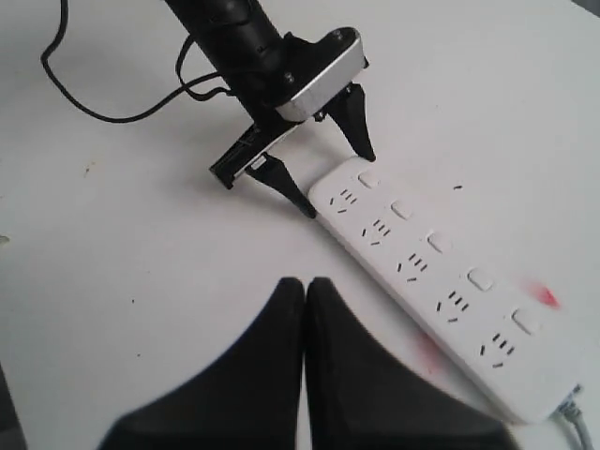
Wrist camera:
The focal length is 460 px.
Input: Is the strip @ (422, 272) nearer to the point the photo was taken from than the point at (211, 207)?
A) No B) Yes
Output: B) Yes
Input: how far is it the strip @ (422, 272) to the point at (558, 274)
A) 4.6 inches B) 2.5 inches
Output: A) 4.6 inches
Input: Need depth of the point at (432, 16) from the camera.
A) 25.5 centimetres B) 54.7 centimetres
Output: B) 54.7 centimetres
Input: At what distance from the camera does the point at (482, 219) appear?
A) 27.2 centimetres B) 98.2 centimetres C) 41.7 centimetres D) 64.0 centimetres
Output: C) 41.7 centimetres
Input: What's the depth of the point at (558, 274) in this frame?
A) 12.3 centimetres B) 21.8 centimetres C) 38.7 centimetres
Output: C) 38.7 centimetres
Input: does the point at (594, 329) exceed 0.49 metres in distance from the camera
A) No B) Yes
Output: A) No
